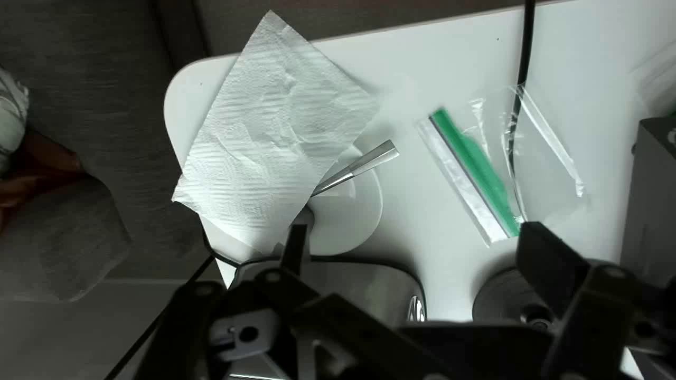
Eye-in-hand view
> How far away from the viewer does the paper towel @ 274,132 sit? Use cm. Number only.
43.6
> How far away from the viewer does the point at 603,307 sit? Use cm. Number only.
9.2
> How far away from the viewer does the metal handle @ 364,166 sit? Use cm. Number only.
42.9
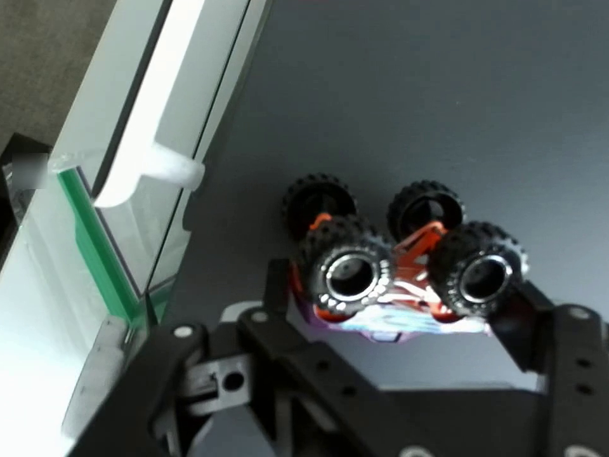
> How far away from the viewer does the tiny red-and-black toy car @ 414,269 sit? Use cm. Number only.
15.3
> How far away from the viewer does the point at 354,261 sit? Use cm. Number only.
13.9
> How far away from the viewer does the long silver bar handle @ 151,108 sit? Use cm. Number only.
16.6
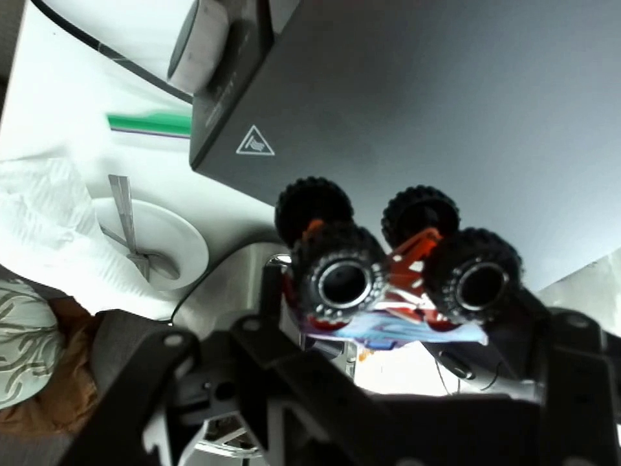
> How far away from the viewer does the tiny red-and-blue plastic-looking toy car @ 407,275 sit? Use cm. Number only.
15.3
> How far away from the viewer does the point at 369,448 sit? Use cm. Number only.
7.3
> How far away from the viewer does the point at 136,94 sit? Use cm. Number only.
41.9
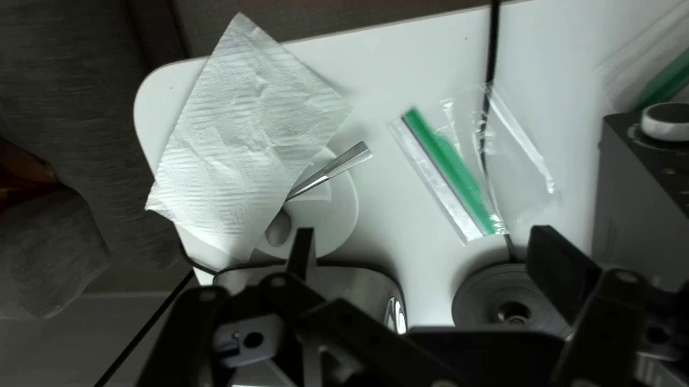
> How far away from the viewer does the plastic bag @ 457,177 sit? Use cm. Number only.
42.6
> How far away from the viewer does the plate @ 338,226 sit? Use cm. Number only.
47.5
> How far away from the viewer does the point at 568,178 sit? Use cm. Number only.
40.7
